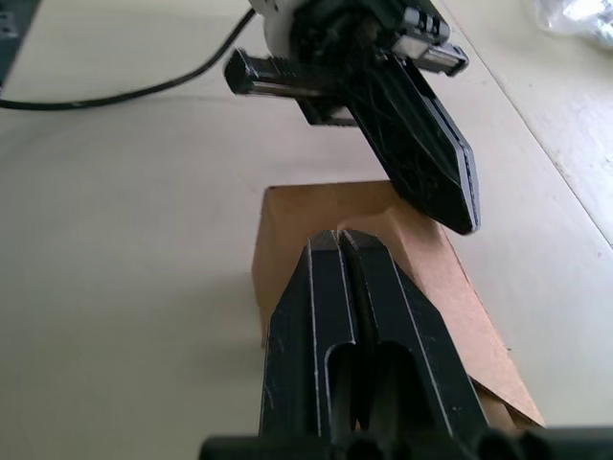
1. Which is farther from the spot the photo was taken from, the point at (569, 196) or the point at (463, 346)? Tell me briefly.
The point at (569, 196) is the farther one.
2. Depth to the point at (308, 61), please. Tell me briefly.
15.2 cm, roughly.
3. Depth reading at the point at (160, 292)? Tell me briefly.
I'd estimate 16.7 cm.
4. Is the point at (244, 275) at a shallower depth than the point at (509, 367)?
no
